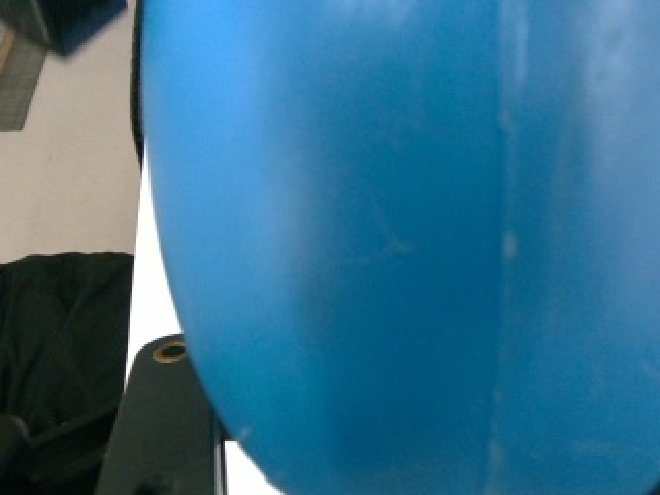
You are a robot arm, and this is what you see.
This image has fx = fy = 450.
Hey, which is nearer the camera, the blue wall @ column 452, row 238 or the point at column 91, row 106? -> The nearer one is the blue wall @ column 452, row 238.
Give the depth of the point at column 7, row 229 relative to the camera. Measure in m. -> Around 1.231 meters.
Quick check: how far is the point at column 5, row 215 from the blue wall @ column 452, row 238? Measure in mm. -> ~1507 millimeters
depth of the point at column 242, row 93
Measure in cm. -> I'd estimate 4.7 centimeters.
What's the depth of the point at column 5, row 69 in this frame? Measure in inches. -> 59.9 inches, roughly.
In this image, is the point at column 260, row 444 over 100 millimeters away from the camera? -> no
